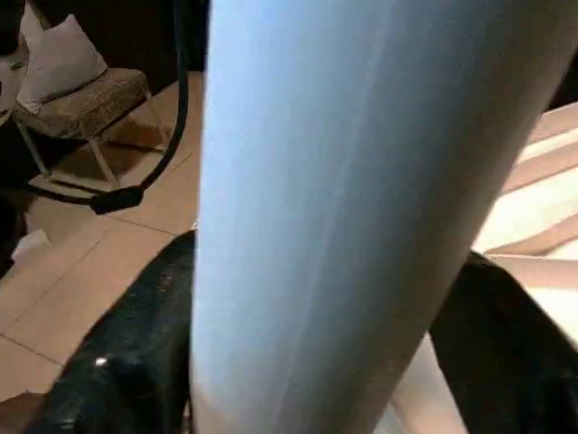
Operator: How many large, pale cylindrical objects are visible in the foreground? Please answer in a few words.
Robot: One cylindrical object
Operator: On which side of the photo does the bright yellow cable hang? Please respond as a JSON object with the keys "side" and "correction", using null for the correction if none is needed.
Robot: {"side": "left", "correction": "The cable is black, not bright yellow."}
Operator: Which has the lower depth value, the tube at (x=365, y=182) or point (x=178, y=260)? Use a full sentence.
Robot: Of the tube at (x=365, y=182) and point (x=178, y=260), nearest the camera position is the tube at (x=365, y=182).
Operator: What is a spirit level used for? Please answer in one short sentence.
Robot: A spirit level is used to check whether a surface is horizontal or vertical.
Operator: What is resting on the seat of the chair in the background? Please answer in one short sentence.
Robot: A light-coloured cushion is resting on the seat of the chair.
Operator: Which one is more distant from the lens: point (x=408, y=91) or point (x=132, y=375)? Use a full sentence.
Robot: Comparing how far point (x=408, y=91) and point (x=132, y=375) are from the camera, the farther is point (x=132, y=375).
Operator: Which one is deeper in the image, point (x=320, y=422) or point (x=396, y=92)? Use a full sentence.
Robot: Of point (x=396, y=92) and point (x=320, y=422), the camera is farther from point (x=320, y=422).
